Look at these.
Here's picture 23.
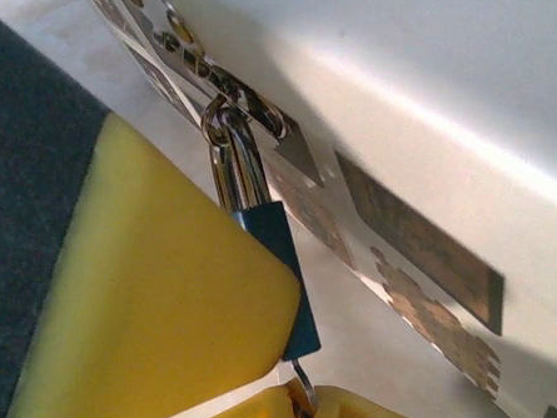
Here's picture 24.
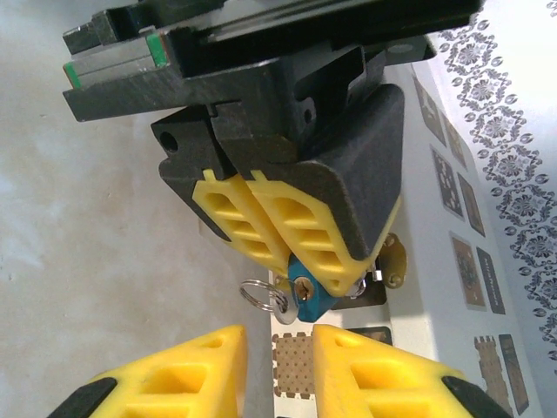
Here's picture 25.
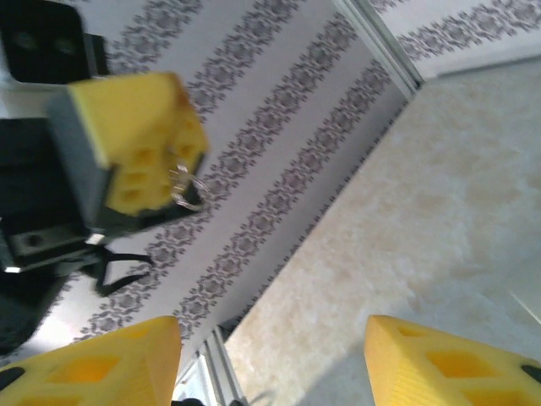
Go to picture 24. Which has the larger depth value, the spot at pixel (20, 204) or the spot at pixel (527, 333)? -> spot at pixel (527, 333)
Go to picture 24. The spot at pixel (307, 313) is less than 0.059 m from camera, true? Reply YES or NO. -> NO
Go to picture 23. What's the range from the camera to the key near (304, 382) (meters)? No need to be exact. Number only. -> 0.09
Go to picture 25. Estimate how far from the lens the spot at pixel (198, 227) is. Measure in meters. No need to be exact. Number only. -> 0.70
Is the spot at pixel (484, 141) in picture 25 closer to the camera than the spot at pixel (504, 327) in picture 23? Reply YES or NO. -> NO
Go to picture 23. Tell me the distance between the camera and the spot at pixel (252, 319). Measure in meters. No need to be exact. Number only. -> 0.06
